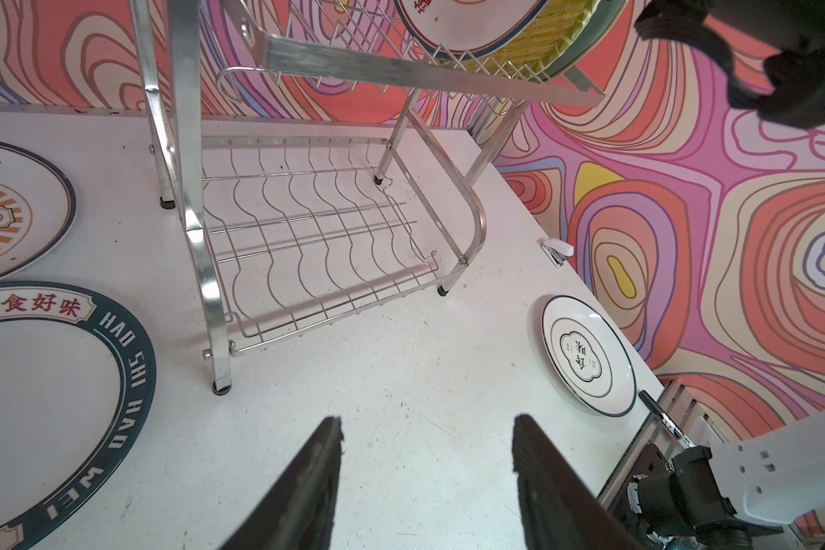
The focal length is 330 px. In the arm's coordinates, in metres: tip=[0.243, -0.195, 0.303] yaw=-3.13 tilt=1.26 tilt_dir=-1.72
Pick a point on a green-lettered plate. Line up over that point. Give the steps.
Green-lettered plate: at (50, 394)
Spot straight below the gripper: (273, 539)
Offset right in the image ≈ -0.197 m
Offset up in the image ≈ 0.080 m
Image right, in the arm's axes = (cos(yaw), sin(yaw)) = (cos(-3.13), sin(-3.13)) = (-1.000, -0.012)
Image up, in the arm's axes = (-sin(yaw), cos(yaw)) = (0.012, -1.000)
Move = offset right × image right + offset up × image up = -0.197 × (-1.000, -0.012) + 0.080 × (0.012, -1.000) = (0.198, -0.078) m
New position = tip + move = (0.243, -0.195) + (0.198, -0.078) = (0.441, -0.273) m
Length of the move = √(0.198² + (-0.078)²) = 0.213 m
Lined up to begin with (within 0.02 m)? 0.213 ≥ 0.02, so no
